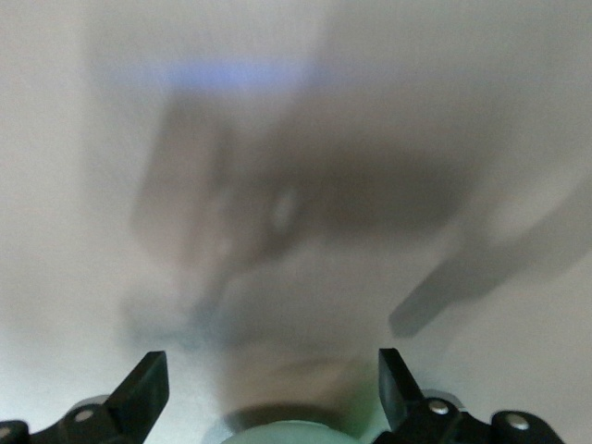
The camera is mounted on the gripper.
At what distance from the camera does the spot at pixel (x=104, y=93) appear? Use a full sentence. Relative to the camera, the spot at pixel (x=104, y=93) sits at a depth of 4.1 inches.
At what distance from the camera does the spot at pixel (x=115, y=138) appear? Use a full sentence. Relative to the camera, the spot at pixel (x=115, y=138) sits at a depth of 4.5 inches.
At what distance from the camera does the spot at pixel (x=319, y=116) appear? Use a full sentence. Relative to the camera, the spot at pixel (x=319, y=116) sits at a depth of 4.1 inches.
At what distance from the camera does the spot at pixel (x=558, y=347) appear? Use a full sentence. Relative to the camera, the spot at pixel (x=558, y=347) sits at a depth of 6.3 inches.
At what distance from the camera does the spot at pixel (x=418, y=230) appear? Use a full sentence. Relative to the camera, the spot at pixel (x=418, y=230) sits at a depth of 5.0 inches.
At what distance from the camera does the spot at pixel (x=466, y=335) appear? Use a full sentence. Relative to the camera, the spot at pixel (x=466, y=335) sits at a depth of 6.3 inches.
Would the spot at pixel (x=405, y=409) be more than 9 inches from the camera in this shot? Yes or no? no
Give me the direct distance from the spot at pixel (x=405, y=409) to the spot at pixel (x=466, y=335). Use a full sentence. Between the spot at pixel (x=405, y=409) and the spot at pixel (x=466, y=335), the distance is 2.5 inches.
